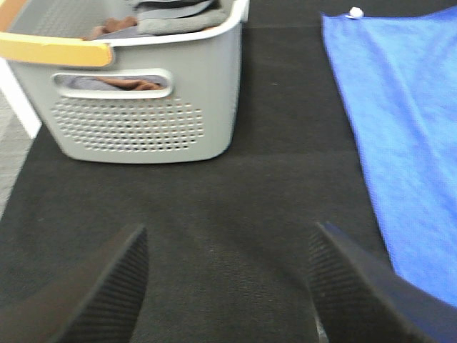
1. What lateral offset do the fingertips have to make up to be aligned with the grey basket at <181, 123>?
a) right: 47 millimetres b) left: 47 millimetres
b
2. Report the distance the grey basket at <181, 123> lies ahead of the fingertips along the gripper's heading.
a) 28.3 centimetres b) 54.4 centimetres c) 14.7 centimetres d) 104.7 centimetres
a
